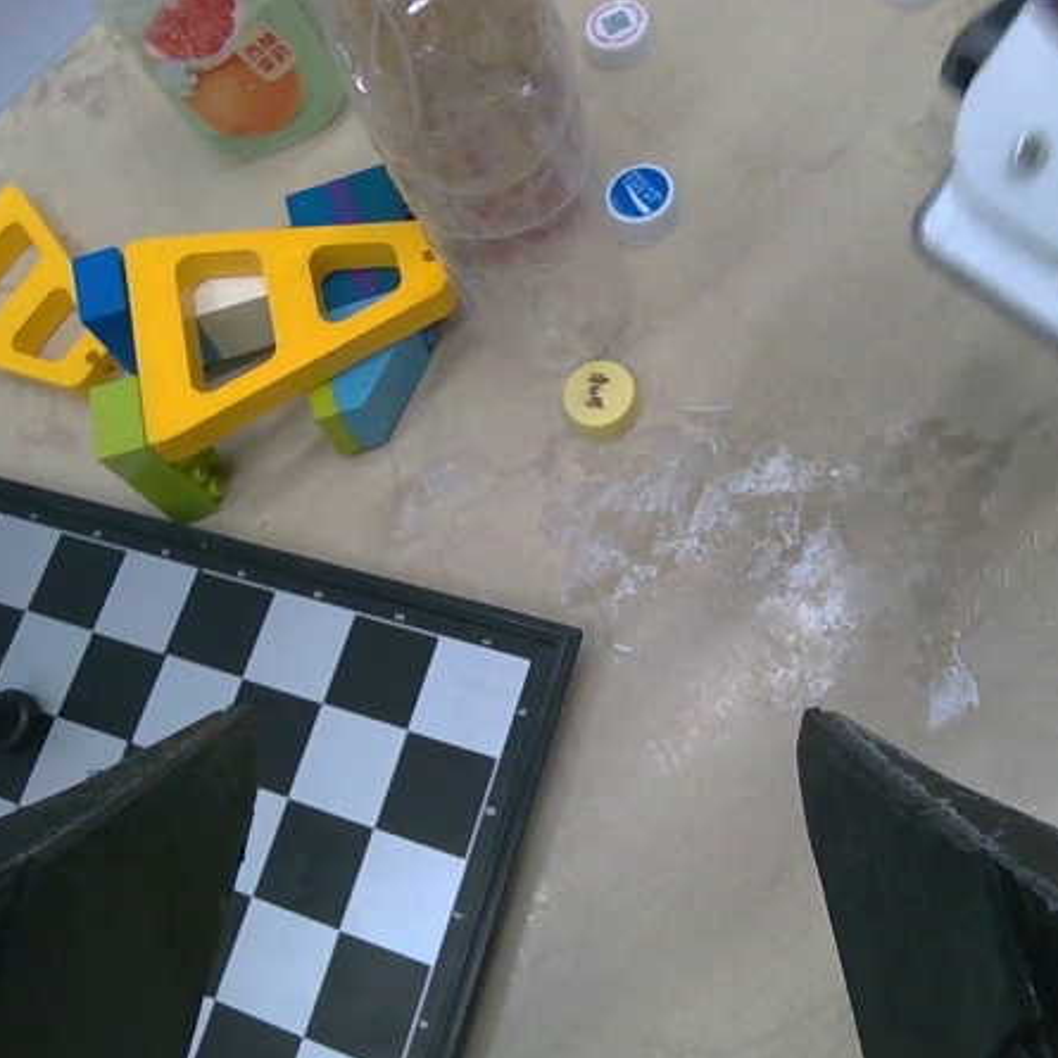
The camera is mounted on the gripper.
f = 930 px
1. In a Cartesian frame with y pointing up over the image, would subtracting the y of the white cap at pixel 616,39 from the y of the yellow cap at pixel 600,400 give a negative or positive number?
Negative.
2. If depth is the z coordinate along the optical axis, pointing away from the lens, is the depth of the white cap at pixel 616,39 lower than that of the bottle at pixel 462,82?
No.
